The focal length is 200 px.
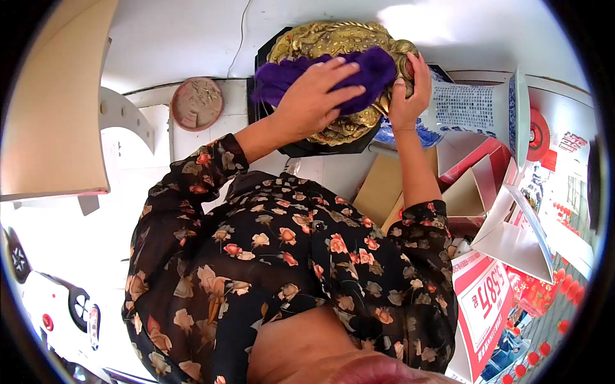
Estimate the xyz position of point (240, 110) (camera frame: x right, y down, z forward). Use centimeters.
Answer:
(-41.2, -50.8, 122.8)

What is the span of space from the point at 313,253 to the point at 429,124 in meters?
0.603

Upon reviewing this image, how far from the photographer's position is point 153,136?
1006 millimetres

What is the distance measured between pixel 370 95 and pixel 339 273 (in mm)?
276

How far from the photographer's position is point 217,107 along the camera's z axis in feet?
3.570

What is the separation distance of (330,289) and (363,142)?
0.531 meters

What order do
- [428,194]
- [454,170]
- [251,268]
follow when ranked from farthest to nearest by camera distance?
[454,170], [428,194], [251,268]

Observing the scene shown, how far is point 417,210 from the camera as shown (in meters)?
0.317

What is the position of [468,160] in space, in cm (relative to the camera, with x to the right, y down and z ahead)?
(84.8, -13.0, 72.4)

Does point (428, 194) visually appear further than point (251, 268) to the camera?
Yes

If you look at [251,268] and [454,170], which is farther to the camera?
[454,170]

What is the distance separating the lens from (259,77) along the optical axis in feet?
1.071

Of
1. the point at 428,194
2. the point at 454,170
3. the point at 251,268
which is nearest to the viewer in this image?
the point at 251,268

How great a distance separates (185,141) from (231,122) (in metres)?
0.344

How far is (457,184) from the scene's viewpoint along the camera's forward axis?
69.6 cm

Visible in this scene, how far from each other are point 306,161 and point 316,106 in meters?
1.193

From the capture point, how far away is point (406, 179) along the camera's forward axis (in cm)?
33.0

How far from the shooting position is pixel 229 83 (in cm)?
111.1

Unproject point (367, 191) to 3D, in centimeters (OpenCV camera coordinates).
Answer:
(54.0, 4.7, 155.6)

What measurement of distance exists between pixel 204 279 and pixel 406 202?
35.8 cm

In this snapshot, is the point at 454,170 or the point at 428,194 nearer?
the point at 428,194

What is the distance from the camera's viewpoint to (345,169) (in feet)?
4.954

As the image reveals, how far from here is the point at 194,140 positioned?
114.6 cm
